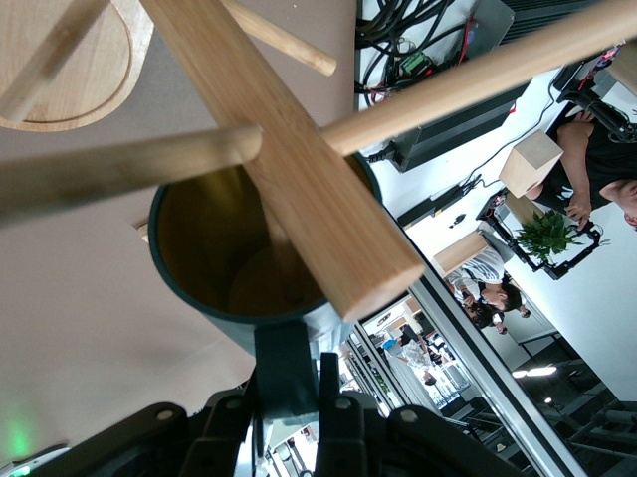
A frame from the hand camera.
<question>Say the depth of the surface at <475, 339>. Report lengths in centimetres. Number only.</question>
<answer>54.3</answer>
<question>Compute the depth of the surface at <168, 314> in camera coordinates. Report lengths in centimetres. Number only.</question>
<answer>74.0</answer>
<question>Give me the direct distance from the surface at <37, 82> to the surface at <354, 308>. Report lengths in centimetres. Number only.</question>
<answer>16.4</answer>
